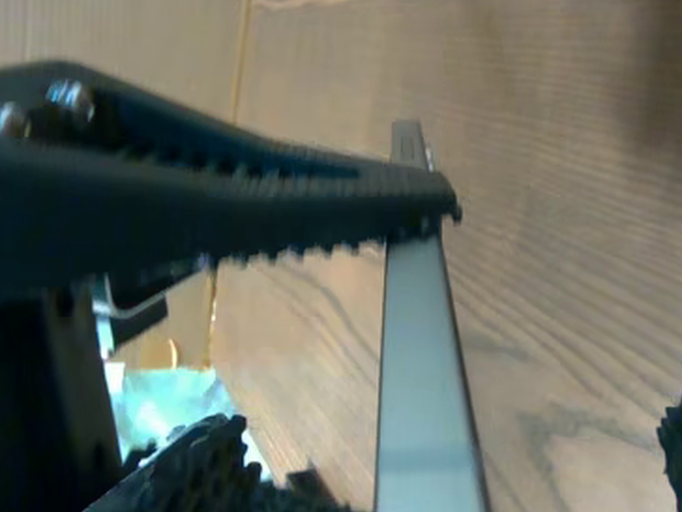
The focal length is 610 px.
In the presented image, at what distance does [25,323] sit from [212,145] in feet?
0.157

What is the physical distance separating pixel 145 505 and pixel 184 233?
1.24 inches

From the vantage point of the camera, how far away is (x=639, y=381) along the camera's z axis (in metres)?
0.227

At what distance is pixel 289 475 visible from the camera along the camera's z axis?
54.2cm

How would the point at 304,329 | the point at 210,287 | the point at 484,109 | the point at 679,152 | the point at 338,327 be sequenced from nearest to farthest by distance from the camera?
1. the point at 679,152
2. the point at 484,109
3. the point at 338,327
4. the point at 304,329
5. the point at 210,287

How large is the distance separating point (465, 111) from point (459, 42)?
43 millimetres

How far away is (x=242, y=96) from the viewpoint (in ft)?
2.424

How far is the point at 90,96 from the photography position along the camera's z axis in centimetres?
10.3

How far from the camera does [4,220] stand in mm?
69

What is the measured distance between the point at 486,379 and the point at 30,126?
0.267 metres

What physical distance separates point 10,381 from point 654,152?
21.7cm

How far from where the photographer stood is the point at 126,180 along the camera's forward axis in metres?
0.077

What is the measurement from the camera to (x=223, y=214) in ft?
0.270

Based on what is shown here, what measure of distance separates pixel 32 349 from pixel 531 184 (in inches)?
8.95

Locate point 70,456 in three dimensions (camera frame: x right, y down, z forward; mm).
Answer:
(-52, 39, 130)

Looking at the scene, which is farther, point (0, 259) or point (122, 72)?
point (122, 72)

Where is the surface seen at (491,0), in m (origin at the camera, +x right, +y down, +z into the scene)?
(0.081, -0.138, 0.315)

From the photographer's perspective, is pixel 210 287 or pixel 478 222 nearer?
pixel 478 222

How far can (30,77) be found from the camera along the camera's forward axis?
105 mm

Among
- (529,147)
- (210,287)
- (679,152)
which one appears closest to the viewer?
(679,152)

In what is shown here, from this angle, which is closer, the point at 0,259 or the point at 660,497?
the point at 0,259

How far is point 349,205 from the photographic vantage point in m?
0.091

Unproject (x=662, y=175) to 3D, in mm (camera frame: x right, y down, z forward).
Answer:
(124, -31, 218)
